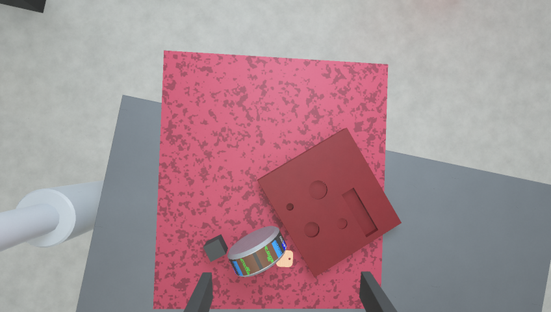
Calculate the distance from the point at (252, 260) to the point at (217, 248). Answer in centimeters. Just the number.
8.0
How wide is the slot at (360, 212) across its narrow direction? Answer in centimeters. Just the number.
2.3
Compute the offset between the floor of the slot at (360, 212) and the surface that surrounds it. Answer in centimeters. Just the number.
0.9
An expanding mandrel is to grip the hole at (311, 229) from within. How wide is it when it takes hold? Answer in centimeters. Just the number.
2.5
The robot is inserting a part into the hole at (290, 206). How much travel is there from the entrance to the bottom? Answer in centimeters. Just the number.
0.9
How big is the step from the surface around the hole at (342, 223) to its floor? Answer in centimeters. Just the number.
0.4
